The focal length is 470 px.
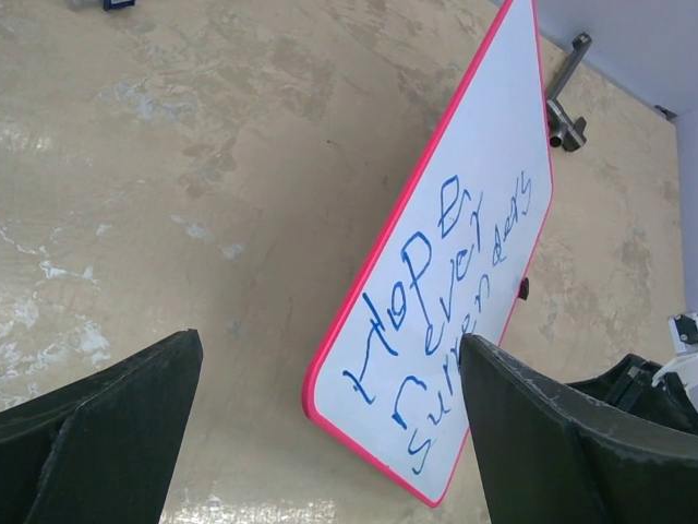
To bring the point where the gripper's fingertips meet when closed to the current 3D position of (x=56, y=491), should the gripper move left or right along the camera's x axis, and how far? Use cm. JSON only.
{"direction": "left", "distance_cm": 4.1}

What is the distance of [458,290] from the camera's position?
15.71 inches

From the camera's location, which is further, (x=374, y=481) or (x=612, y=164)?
(x=612, y=164)

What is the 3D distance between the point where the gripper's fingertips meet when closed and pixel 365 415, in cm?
17.2

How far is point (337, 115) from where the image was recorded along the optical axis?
1.665 ft

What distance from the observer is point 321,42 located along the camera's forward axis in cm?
51.3

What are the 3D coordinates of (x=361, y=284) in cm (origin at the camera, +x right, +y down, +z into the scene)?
(0.7, 1.3, 27.1)

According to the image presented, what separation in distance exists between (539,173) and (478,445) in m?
0.48

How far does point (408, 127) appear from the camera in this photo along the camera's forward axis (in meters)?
0.55

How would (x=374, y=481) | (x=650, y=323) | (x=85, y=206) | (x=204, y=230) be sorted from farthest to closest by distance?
1. (x=650, y=323)
2. (x=374, y=481)
3. (x=204, y=230)
4. (x=85, y=206)

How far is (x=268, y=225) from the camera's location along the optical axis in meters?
0.45

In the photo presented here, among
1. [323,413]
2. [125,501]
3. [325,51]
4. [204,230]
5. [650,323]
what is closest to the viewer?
[125,501]

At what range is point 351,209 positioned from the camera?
1.631ft

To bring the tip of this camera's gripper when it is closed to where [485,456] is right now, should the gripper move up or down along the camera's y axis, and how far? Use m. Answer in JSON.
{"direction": "down", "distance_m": 0.024}

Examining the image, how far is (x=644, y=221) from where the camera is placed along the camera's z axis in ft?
2.54

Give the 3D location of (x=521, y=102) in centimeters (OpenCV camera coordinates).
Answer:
(16.8, -15.5, 45.3)

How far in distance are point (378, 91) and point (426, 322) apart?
307 millimetres

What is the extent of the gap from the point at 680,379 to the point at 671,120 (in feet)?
2.35

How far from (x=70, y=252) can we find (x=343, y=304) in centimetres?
23.7

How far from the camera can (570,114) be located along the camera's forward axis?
0.72 m

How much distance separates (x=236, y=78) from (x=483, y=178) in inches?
10.06

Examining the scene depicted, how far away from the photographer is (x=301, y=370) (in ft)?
1.45

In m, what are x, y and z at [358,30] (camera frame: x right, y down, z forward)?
(0.011, -0.268, 0.542)

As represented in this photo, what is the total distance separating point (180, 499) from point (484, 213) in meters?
0.35

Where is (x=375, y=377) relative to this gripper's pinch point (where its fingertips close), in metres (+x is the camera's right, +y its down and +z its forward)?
(0.024, 0.049, 0.157)

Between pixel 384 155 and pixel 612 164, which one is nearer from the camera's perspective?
pixel 384 155

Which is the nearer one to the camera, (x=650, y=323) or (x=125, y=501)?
(x=125, y=501)
